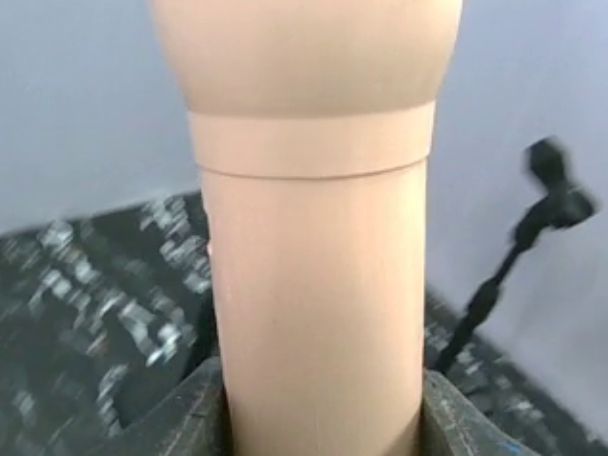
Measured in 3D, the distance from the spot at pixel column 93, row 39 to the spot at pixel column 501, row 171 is 46.9 cm.
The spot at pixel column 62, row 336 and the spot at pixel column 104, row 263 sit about 11.5 cm from each other.
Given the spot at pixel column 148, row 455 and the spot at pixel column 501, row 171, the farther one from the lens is the spot at pixel column 501, row 171.
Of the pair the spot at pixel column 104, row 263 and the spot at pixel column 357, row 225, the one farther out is the spot at pixel column 104, row 263.
